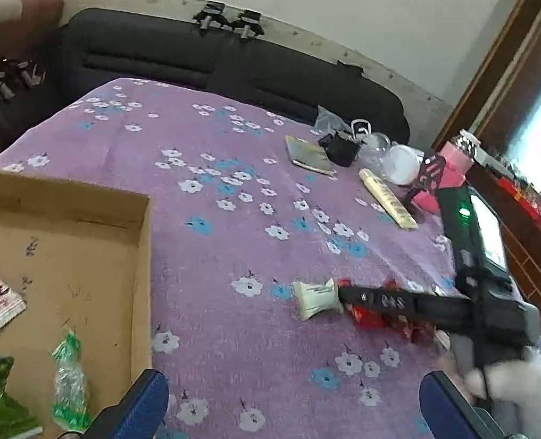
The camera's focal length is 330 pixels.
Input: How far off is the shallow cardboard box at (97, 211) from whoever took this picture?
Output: 26.3 cm
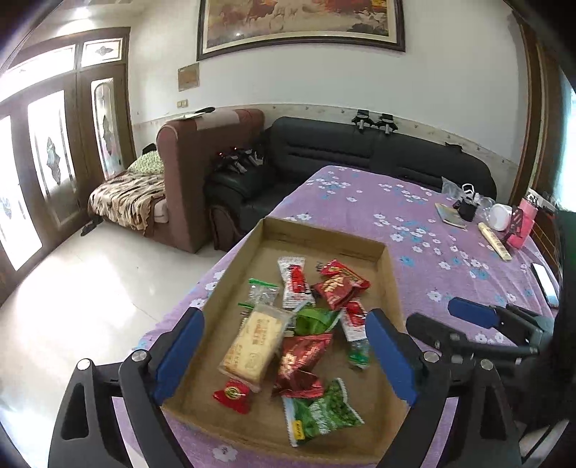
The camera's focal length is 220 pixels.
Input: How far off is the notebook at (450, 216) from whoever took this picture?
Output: 48.6 cm
